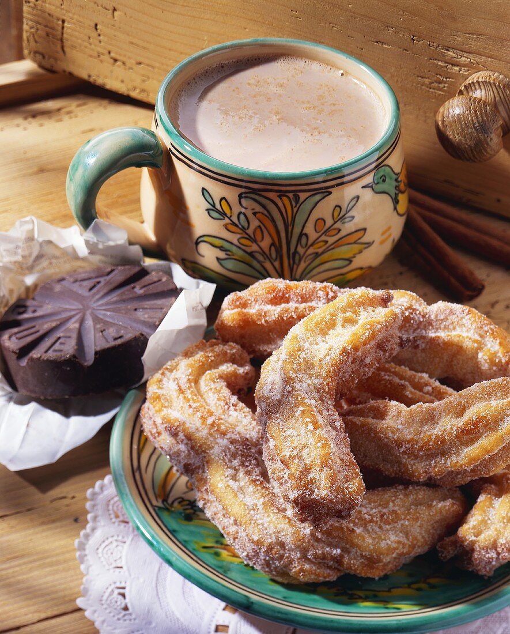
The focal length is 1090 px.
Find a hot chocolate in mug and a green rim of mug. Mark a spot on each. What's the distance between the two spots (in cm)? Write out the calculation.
Hot chocolate in mug: at (252, 198), depth ≈ 41.6 cm
Green rim of mug: at (266, 174), depth ≈ 40.8 cm
Offset across the image ≈ 1.0 cm
Depth offset = 41.6 - 40.8 = 0.8 cm
Total distance = sqrt(offset across the image^2 + depth offset^2) = sqrt(1.0^2 + 0.8^2) = 1.3 cm
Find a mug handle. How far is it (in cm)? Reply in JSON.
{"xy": [104, 167], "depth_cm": 43.1}
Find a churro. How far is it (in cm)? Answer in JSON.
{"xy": [252, 498], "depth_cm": 36.7}
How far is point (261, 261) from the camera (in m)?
0.438
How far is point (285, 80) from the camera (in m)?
0.452
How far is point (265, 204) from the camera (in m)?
0.416
